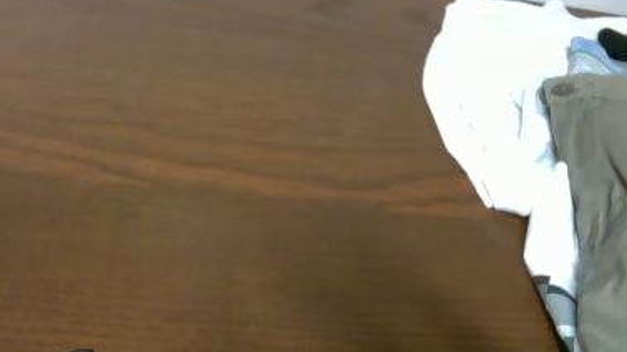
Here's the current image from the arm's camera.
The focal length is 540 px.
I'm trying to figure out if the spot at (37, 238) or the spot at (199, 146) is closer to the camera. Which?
The spot at (37, 238).

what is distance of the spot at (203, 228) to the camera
30.2 cm.

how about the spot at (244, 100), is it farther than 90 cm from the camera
No.

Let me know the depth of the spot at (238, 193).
32.5 cm.

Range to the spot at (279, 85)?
41.2 cm.

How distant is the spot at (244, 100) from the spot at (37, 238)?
16.4 cm.

